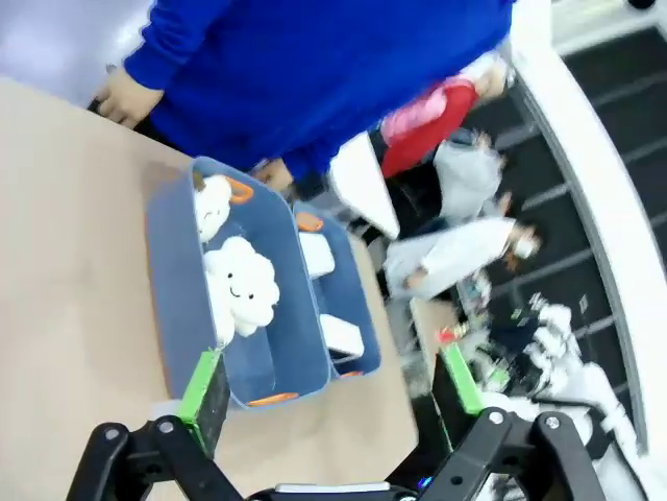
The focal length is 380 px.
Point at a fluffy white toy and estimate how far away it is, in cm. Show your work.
Position in the image: (246, 273)
Edges: (226, 240), (267, 324)
Size in the image = √((267 - 226)² + (324 - 240)²) = 93 px
Physical size ≈ 11.0 cm
Distance from the camera = focal length × physical size / size in the image = 380 × 11.0 / 93 = 44.9 cm
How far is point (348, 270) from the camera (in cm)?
66.5
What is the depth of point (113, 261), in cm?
35.4
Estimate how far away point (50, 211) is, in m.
0.309
